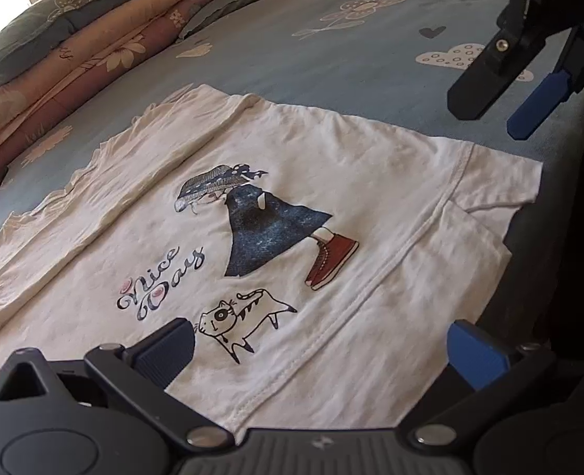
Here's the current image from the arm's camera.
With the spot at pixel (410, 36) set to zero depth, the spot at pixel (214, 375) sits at -0.237 m.
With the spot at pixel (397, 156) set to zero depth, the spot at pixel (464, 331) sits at -0.149 m.
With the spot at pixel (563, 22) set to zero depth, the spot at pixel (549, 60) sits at 0.188 m.
